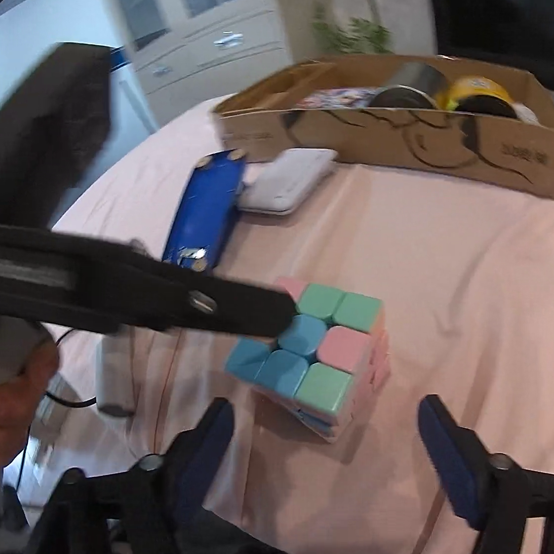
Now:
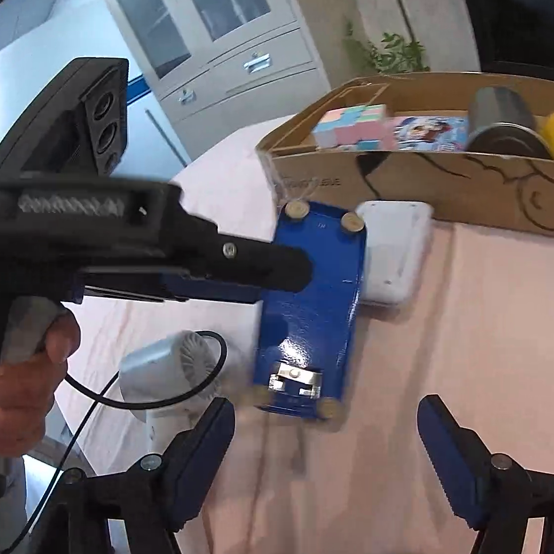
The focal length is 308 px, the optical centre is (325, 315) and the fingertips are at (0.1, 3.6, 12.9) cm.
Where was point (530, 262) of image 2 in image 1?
[410, 188]
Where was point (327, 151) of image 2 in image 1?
[261, 112]
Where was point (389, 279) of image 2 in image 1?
[279, 195]
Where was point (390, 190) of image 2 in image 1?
[307, 140]
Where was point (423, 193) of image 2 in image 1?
[331, 142]
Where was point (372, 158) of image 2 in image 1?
[292, 115]
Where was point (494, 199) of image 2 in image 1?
[387, 143]
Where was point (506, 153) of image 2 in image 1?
[394, 106]
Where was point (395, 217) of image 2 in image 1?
[301, 158]
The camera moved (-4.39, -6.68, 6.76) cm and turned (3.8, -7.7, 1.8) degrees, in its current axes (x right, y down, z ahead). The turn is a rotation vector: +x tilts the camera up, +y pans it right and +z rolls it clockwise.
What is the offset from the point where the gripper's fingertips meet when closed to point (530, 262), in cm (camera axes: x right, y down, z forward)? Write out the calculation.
Same point in image 1: (410, 188)
Lens distortion: too large to triangulate
Estimated depth ≈ 19.7 cm
Right of the camera ≈ 15.8 cm
Down from the camera ≈ -4.0 cm
Offset = (right, down, depth) - fingertips = (15.8, -4.0, 19.7) - (0.1, 3.6, 12.9) = (15.7, -7.6, 6.8) cm
If I closed now, would that point be between the fingertips? no
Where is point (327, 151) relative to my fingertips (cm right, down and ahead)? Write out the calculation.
Same point in image 1: (261, 112)
Lens distortion: too large to triangulate
Estimated depth ≈ 25.3 cm
Right of the camera ≈ 0.2 cm
Down from the camera ≈ -15.0 cm
Offset = (right, down, depth) - fingertips = (0.2, -15.0, 25.3) - (0.1, 3.6, 12.9) = (0.1, -18.6, 12.4) cm
If I closed now, would that point be between the fingertips? no
